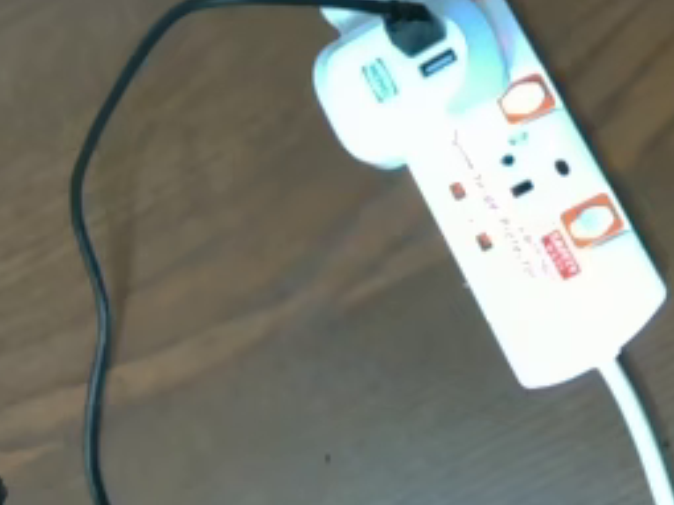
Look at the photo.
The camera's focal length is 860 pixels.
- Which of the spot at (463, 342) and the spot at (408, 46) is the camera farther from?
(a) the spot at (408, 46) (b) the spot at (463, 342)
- b
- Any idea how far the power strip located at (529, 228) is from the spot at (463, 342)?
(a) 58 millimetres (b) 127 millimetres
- a
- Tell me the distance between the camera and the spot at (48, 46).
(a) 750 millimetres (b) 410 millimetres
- b
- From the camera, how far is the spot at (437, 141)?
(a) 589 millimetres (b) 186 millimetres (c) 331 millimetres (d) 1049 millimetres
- c
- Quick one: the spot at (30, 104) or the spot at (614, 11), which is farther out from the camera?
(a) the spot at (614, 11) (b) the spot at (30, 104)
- b
